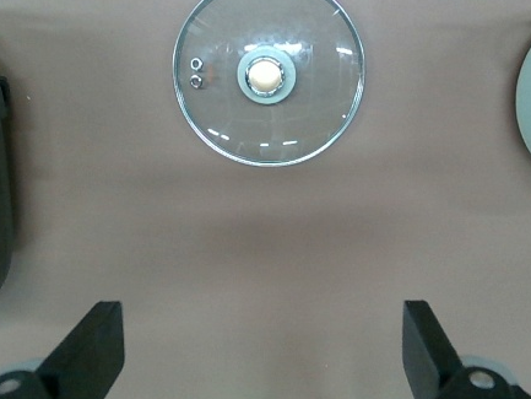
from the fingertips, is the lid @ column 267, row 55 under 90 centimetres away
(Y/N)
Y

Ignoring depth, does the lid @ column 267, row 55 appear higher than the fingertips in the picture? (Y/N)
Y

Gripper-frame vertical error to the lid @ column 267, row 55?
11.7 centimetres up

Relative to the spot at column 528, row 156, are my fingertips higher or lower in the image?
lower

